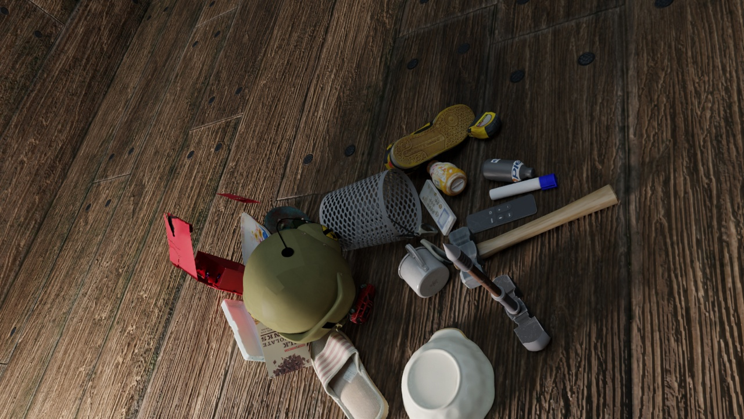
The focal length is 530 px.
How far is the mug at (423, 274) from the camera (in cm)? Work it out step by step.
Edge pixels: (405, 246), (447, 282)
Real span across the line of sight: about 11.2 cm
Apparent span = sqrt((447 - 405)^2 + (282 - 246)^2) = 55 px
Depth = focal length * real span / apparent span = 530 * 11.2 / 55 = 107.9 cm
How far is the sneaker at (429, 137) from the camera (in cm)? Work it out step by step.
Edge pixels: (386, 168), (473, 112)
Real span across the line of sight: about 24.3 cm
Apparent span = sqrt((473 - 386)^2 + (168 - 112)^2) = 103 px
Depth = focal length * real span / apparent span = 530 * 24.3 / 103 = 125.0 cm
